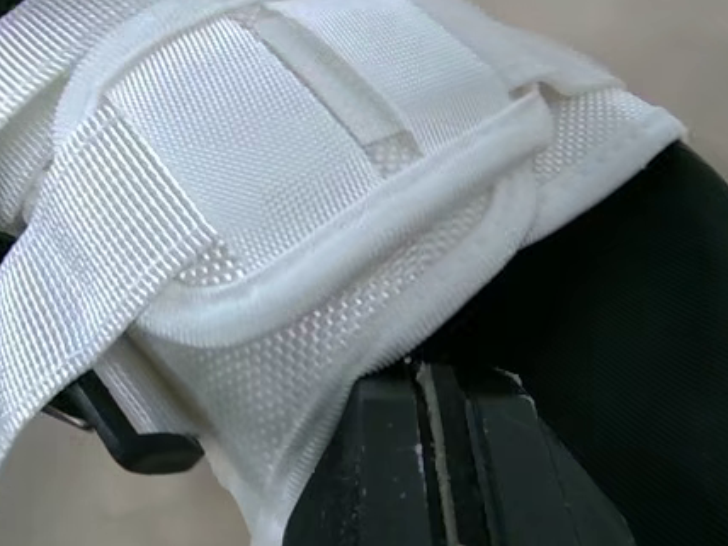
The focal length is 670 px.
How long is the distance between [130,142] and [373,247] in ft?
0.116

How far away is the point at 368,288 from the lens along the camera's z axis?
85 mm

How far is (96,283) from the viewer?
3.40 inches

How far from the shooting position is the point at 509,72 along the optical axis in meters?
0.098

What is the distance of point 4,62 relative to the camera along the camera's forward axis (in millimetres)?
107

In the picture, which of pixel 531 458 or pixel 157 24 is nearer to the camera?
pixel 531 458

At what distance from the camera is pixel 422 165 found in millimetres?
85

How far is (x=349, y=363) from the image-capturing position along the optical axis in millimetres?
83

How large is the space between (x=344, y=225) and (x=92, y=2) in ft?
0.198

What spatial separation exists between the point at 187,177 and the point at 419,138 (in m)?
0.030

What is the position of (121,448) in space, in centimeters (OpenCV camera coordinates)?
(-3.5, 2.5, 9.5)

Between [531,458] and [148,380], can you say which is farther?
[148,380]

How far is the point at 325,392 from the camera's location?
83mm

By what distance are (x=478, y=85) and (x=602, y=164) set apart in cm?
2.4

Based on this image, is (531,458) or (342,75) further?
(342,75)

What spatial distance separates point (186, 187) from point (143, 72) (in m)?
0.020

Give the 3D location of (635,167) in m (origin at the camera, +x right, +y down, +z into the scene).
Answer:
(0.042, -0.016, 0.103)

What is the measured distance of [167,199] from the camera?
85 millimetres

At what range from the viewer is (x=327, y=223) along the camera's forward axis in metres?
0.082

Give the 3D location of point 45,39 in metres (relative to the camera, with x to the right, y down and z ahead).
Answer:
(-0.050, -0.037, 0.106)

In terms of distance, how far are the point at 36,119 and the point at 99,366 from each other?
0.045 meters
